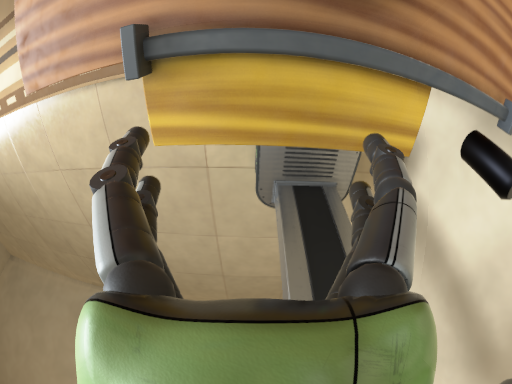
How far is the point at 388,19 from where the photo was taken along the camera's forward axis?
152 millimetres

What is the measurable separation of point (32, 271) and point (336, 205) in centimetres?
477.0

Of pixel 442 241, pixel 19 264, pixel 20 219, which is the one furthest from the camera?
pixel 19 264

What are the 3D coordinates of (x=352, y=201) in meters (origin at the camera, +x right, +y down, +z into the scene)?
(0.064, 0.006, 0.136)

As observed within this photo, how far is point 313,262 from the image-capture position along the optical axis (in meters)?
0.646

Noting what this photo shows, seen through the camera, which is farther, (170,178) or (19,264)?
(19,264)

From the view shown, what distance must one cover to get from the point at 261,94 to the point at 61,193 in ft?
6.544

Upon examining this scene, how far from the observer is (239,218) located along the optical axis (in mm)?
1471

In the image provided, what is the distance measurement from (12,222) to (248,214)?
3.344m

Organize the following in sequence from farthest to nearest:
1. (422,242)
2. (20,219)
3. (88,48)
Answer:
(20,219) > (422,242) > (88,48)

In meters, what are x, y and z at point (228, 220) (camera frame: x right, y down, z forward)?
(-0.188, 0.194, 1.484)

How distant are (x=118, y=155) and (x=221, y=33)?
13.7cm

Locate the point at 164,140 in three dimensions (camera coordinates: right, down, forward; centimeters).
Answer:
(-10.2, -5.8, 22.7)

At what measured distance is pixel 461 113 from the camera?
0.646 metres

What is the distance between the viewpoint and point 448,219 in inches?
30.24

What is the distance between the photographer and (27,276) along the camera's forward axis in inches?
85.59

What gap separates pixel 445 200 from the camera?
797 millimetres

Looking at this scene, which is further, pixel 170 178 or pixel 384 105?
pixel 170 178

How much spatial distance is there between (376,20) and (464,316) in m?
1.148

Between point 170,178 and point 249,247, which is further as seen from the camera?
point 249,247

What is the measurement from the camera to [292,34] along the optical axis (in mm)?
150

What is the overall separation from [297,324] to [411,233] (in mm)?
47

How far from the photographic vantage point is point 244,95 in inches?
7.82
